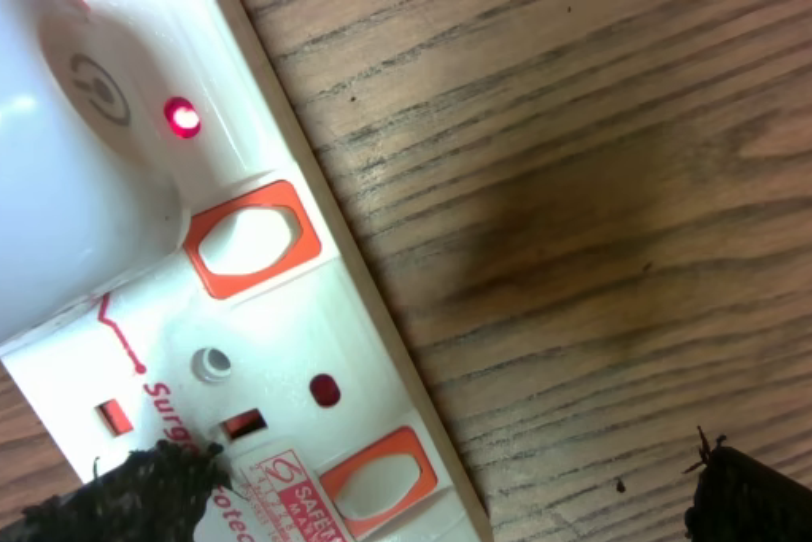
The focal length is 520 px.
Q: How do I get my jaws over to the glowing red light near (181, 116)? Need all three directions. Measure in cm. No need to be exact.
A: 5 to the left, 6 up, 2 forward
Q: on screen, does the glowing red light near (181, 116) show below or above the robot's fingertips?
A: above
